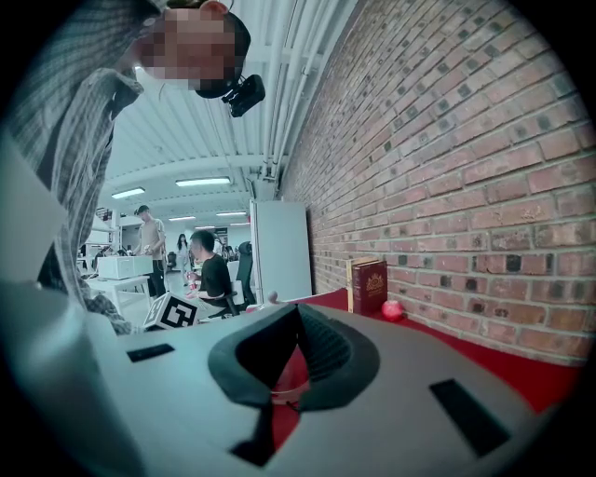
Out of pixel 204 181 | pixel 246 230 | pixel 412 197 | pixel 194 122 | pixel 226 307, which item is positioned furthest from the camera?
pixel 246 230

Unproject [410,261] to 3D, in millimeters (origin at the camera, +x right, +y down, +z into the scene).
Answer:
(412, 91, 432)

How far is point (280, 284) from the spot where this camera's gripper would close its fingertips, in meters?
1.232

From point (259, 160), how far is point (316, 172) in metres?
1.758

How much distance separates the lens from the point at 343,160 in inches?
31.20

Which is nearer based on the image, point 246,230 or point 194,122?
point 194,122

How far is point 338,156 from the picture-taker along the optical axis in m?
0.832

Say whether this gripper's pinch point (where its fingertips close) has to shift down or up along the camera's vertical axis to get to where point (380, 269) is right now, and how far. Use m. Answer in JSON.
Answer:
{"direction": "down", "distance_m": 0.086}

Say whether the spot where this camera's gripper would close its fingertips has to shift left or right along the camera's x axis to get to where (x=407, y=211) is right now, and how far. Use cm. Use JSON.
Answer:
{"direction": "right", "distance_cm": 40.7}

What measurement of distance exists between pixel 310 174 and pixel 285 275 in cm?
101.5

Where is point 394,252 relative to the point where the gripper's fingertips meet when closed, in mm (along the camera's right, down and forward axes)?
(400, 13, 399)

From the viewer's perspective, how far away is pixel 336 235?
958mm

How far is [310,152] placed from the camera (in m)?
1.286

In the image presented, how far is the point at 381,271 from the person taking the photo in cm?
53.3

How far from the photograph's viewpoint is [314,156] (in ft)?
3.949

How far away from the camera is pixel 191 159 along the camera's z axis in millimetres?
2146

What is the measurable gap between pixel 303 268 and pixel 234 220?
3.192 meters

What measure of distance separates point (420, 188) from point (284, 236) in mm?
1088

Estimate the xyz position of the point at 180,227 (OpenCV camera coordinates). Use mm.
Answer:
(-3629, -273, 3613)

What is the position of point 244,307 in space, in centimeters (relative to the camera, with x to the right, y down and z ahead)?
(-59.9, 80.4, 143.3)

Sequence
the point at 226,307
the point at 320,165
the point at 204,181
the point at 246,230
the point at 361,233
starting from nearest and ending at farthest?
the point at 361,233 < the point at 320,165 < the point at 226,307 < the point at 204,181 < the point at 246,230

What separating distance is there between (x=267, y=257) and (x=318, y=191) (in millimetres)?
748

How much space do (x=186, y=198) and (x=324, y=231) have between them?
4330mm

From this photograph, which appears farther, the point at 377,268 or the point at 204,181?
the point at 204,181

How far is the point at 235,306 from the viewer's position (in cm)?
128.8

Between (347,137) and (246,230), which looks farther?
(246,230)

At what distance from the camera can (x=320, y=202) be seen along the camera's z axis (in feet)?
3.839
